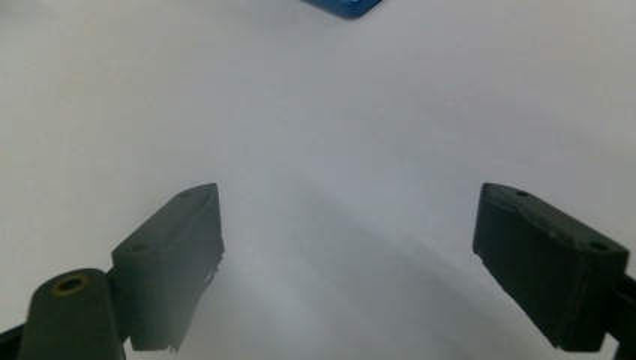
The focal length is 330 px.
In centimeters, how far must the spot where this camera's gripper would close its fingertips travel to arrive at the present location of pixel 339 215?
3.5

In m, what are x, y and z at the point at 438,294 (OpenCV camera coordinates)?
(0.046, 0.044, 0.124)

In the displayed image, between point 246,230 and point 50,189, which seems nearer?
point 246,230

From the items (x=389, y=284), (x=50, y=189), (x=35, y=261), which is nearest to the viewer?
(x=389, y=284)

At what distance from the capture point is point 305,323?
12.7 centimetres

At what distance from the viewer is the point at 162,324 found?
0.067 metres

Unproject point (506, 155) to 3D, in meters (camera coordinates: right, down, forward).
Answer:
(0.086, -0.011, 0.147)

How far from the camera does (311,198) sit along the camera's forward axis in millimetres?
152

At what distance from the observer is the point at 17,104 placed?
0.216m

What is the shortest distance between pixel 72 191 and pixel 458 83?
214mm

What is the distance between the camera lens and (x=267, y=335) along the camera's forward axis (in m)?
0.127

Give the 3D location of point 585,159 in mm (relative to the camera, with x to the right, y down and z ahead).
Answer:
(117, -9, 141)

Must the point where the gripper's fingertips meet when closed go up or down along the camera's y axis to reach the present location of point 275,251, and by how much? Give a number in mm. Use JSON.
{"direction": "down", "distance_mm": 25}

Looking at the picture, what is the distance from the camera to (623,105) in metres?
0.150

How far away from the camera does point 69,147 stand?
7.48 inches

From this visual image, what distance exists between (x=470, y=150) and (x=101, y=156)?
196mm

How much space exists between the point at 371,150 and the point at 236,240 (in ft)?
0.251

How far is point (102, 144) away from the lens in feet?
0.613

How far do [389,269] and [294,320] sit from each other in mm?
43

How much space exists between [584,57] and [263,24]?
0.610 feet

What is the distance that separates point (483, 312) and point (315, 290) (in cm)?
6.3

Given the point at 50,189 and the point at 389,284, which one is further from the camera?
the point at 50,189

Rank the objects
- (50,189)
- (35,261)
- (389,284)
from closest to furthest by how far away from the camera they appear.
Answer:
(389,284), (35,261), (50,189)

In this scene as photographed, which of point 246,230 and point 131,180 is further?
point 131,180

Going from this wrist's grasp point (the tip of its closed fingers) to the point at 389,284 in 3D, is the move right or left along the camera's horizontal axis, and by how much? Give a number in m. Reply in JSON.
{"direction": "right", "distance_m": 0.020}

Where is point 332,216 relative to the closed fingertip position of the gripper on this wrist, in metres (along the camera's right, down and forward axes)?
(-0.002, 0.010, 0.034)

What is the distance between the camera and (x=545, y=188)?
0.451 ft
